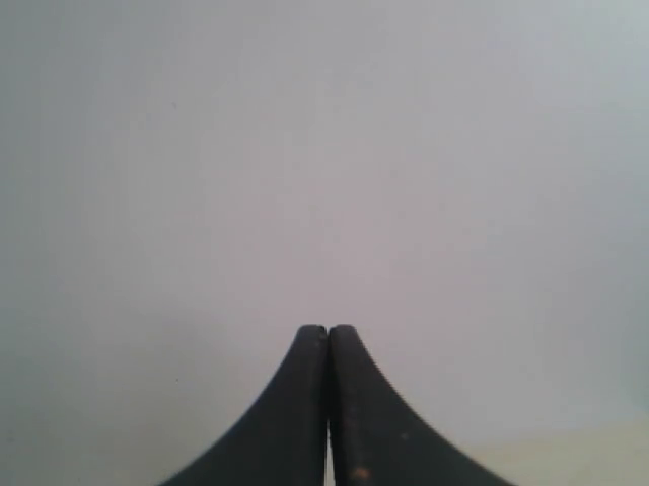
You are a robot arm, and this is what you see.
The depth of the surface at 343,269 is 0.674 metres.
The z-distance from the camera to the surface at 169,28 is 0.656 metres.
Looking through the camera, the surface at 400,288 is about 0.673 metres away.
